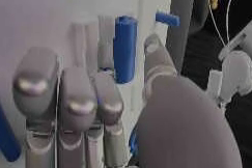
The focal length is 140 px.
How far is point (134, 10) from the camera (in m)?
0.176
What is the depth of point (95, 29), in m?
0.132
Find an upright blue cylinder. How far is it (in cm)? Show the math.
Position in the image: (126, 49)
Edges: (113, 49), (135, 50)
Apparent size = √((135 − 113)² + (50 − 49)²) = 22 px
True size ≈ 2.3 cm
Distance = focal length × true size ÷ apparent size = 140 × 2.3 ÷ 22 = 14.6 cm
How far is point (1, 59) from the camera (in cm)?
6.9
